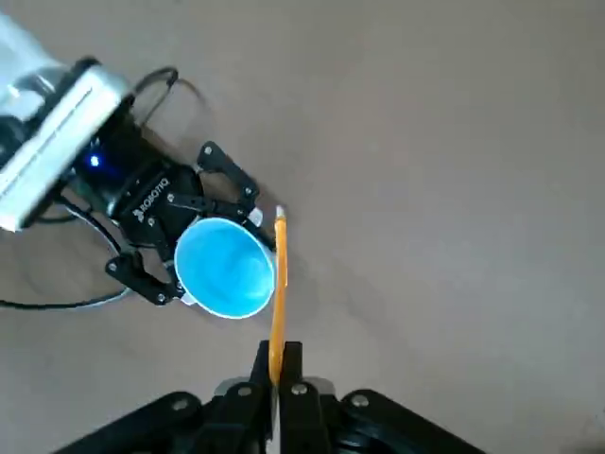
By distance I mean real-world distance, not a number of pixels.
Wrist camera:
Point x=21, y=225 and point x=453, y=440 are 269 millimeters apart.
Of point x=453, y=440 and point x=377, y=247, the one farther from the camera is point x=377, y=247.
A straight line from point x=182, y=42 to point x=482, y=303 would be 391 millimeters long.
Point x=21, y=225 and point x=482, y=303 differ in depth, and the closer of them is point x=21, y=225.
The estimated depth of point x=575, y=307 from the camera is 341 millimeters.
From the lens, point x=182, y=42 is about 367 millimeters away.
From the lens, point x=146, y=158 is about 298 millimeters away.
